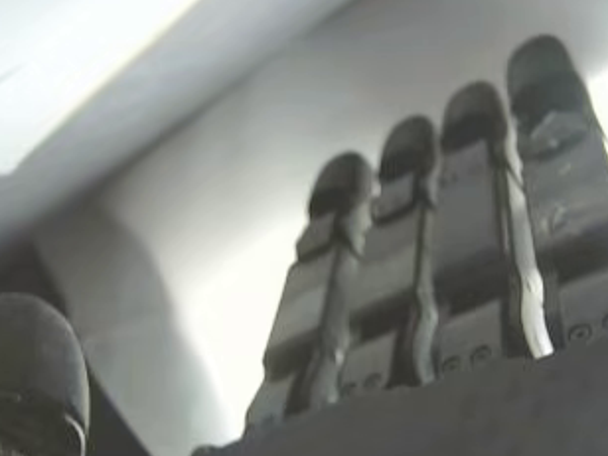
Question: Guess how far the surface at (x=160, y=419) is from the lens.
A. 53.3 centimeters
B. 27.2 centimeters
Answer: A

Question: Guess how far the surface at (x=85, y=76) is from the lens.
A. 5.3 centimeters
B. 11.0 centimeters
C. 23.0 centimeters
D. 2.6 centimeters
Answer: C

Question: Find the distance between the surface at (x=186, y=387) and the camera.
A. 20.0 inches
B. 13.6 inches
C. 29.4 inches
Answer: A

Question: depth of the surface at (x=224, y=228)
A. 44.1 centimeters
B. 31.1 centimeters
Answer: A

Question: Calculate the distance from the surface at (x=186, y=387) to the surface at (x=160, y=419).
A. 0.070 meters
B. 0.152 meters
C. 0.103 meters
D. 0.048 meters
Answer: D

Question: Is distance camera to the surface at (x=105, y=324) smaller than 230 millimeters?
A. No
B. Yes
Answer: A

